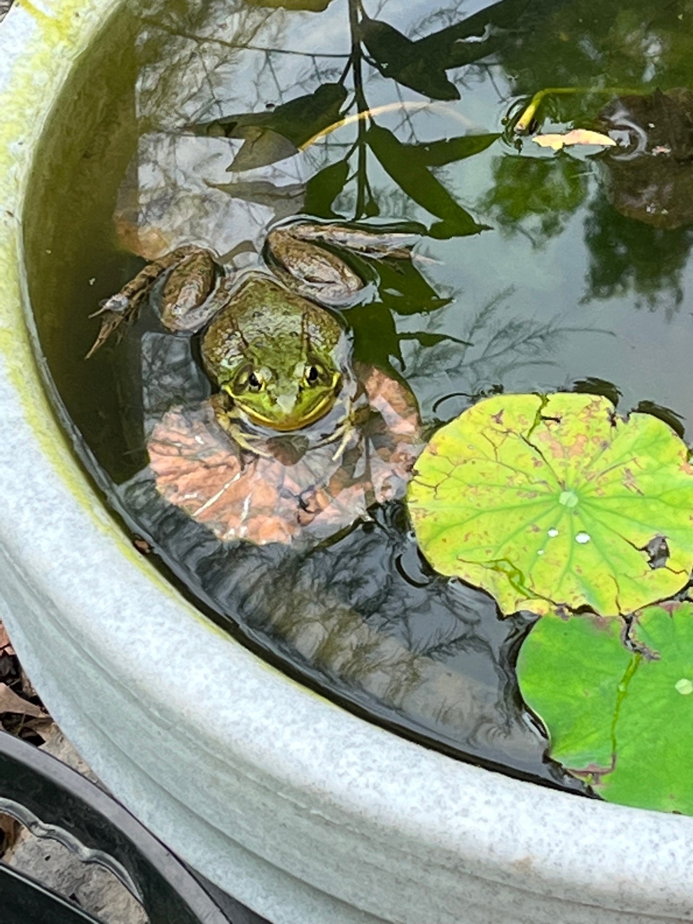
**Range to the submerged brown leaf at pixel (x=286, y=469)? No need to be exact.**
59cm

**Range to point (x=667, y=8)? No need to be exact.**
72cm

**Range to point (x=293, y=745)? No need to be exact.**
42cm

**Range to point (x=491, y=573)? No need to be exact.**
54cm

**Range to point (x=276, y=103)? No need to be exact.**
68cm

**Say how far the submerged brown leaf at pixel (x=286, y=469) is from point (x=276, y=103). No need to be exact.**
20cm

